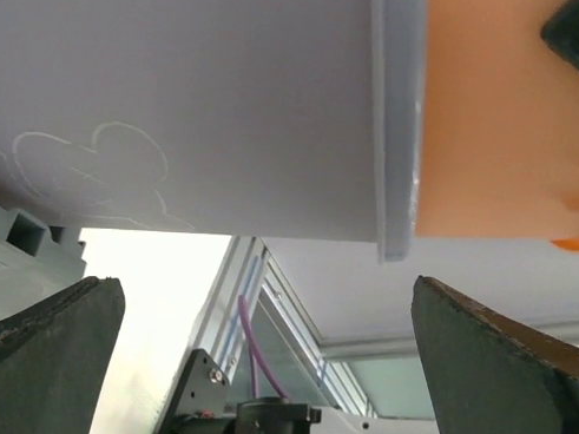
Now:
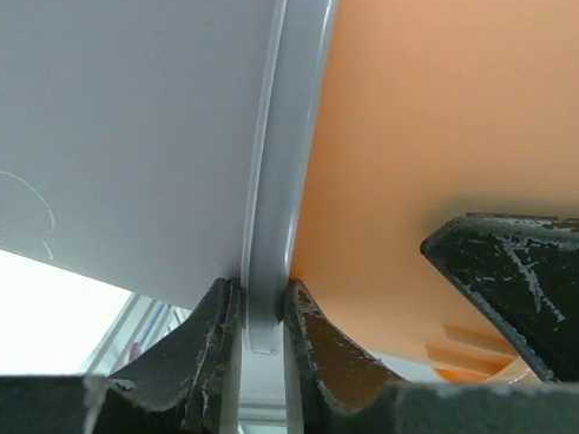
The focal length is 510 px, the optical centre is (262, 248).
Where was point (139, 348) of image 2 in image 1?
[244, 298]
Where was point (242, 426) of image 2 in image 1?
[347, 362]
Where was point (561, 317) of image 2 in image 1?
moved
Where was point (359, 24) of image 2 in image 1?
out of view
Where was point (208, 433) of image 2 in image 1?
on the gripper
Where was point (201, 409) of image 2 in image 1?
on the gripper
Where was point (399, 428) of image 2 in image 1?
on the gripper
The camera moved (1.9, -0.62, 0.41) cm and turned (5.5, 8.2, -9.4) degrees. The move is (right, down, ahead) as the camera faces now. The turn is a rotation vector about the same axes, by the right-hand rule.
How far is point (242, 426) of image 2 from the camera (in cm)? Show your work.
Same point in image 1: (347, 362)
Lens distortion: small
Without the rotation = (347, 362) rotated by (-5.5, -8.2, 9.4) degrees = (251, 420)
Shift in x = 251 − 242 = 9 px, too small to triangulate
Depth ≈ 86.7 cm
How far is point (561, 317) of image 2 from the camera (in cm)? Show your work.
Same point in image 1: it moved, so can't triangulate
Depth ≈ 11.4 cm
